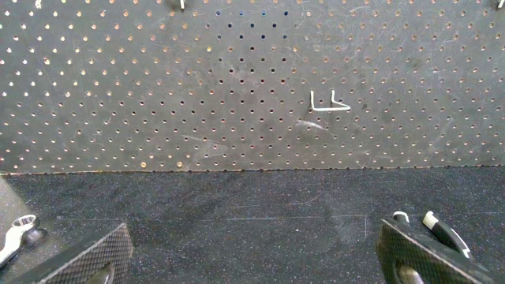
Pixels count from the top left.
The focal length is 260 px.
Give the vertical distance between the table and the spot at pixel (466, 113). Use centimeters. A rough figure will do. ~8 cm.
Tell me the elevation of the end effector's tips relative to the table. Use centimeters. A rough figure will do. ~15 cm.
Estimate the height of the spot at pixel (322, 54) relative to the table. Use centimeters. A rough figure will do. ~16 cm.
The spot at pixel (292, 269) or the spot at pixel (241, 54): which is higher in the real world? The spot at pixel (241, 54).
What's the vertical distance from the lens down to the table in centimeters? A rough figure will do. ~24 cm.
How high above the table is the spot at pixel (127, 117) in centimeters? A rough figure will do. ~8 cm.
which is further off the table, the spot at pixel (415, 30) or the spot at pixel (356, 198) The spot at pixel (415, 30).
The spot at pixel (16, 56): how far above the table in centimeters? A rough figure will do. ~17 cm.
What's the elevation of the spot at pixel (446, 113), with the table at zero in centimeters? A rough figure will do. ~8 cm.
